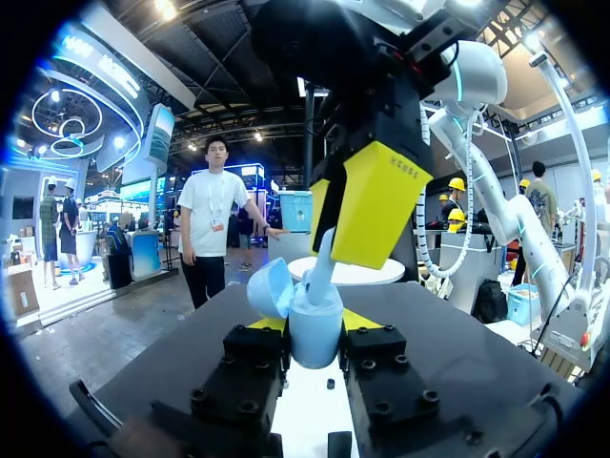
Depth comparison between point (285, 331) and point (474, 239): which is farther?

point (474, 239)

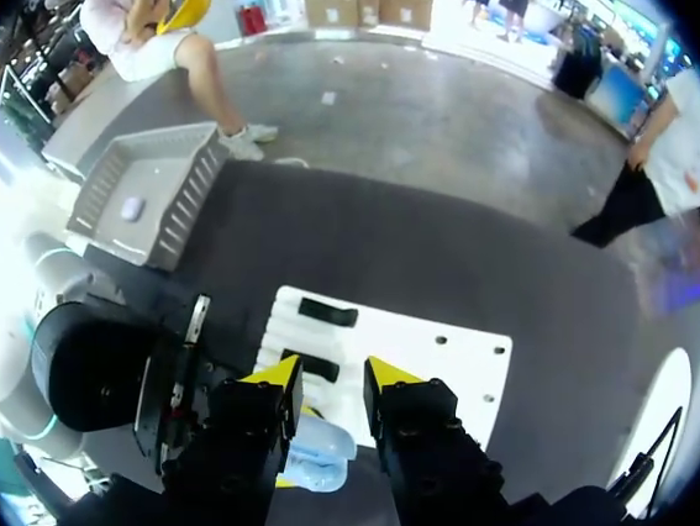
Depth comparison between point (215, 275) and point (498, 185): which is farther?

point (498, 185)

